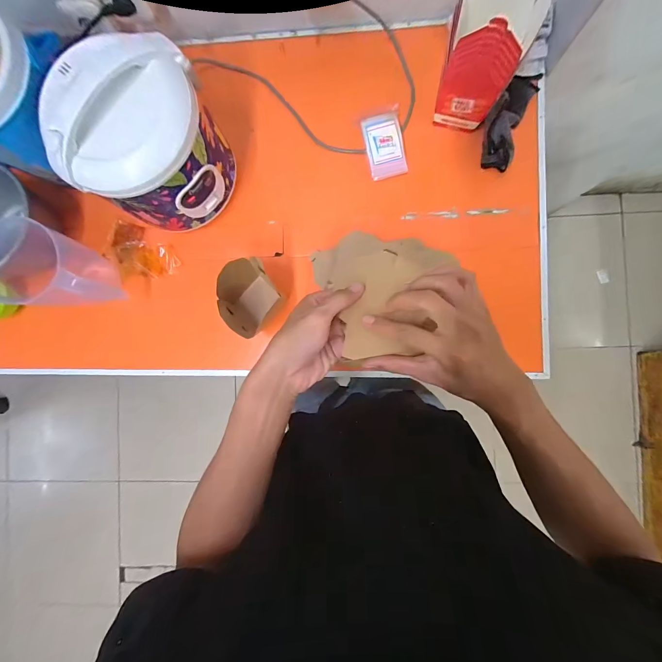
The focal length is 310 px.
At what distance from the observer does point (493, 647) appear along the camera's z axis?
307 millimetres

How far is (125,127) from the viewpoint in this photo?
0.450m

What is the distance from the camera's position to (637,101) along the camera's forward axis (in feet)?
3.050

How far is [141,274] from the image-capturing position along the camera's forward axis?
2.216 feet

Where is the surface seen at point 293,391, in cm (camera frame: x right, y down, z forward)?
(-4.0, 6.4, 32.5)

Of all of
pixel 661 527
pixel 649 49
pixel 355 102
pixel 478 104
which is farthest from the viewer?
pixel 661 527

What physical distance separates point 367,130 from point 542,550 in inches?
28.87

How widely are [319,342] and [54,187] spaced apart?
72.9cm

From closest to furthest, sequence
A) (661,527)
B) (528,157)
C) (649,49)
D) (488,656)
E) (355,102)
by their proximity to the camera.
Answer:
(488,656), (528,157), (355,102), (649,49), (661,527)

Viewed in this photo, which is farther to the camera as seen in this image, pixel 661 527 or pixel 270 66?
pixel 661 527

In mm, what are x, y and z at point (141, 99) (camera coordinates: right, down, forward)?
(-280, -342, 452)

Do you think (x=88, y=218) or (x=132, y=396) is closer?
(x=88, y=218)

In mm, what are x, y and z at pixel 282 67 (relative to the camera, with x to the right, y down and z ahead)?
(-110, -593, 690)

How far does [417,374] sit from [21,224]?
2.548 feet

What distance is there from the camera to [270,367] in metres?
0.317

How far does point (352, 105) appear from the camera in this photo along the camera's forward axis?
774 mm

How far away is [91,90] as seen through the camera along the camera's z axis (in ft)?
1.439

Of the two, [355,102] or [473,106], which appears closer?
[473,106]

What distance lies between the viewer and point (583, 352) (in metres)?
1.498

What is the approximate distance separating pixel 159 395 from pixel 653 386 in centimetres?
230.5

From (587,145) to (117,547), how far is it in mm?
2528

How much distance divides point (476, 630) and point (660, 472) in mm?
1561

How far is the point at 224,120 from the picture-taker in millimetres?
696
